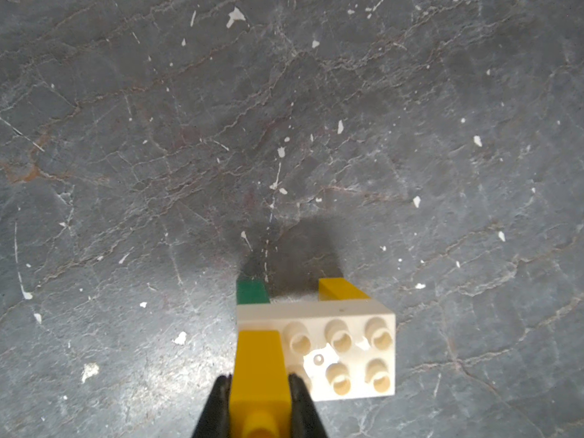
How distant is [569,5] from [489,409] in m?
0.239

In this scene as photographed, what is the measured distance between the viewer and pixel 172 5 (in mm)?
157

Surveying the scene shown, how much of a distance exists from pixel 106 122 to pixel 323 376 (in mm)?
155

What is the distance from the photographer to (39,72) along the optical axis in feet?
0.478

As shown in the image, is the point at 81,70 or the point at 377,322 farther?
the point at 81,70

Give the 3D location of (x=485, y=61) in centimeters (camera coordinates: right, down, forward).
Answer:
(11.5, -8.8, 19.4)

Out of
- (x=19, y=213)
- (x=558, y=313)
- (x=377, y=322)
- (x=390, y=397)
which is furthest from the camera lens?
(x=558, y=313)

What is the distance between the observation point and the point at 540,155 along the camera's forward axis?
20.5 cm

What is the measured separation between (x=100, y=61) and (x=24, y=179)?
6.9 centimetres

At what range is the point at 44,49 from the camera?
145 mm

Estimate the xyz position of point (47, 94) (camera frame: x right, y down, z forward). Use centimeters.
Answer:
(-12.7, -6.0, 14.7)

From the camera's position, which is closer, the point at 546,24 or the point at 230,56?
the point at 230,56

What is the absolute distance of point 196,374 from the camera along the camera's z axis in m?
0.171

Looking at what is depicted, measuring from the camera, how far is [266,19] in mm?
167

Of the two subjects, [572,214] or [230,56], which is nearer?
[230,56]

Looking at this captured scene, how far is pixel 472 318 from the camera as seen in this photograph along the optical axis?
203 mm

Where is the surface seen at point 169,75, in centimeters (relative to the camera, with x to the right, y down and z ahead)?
(-6.7, -7.2, 15.8)

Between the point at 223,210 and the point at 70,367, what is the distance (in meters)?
0.115

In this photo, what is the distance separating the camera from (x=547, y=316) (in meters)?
0.213

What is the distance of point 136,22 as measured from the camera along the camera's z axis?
0.503 ft

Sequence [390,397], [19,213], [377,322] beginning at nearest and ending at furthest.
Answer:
[377,322] → [19,213] → [390,397]

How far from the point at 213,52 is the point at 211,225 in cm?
8.8
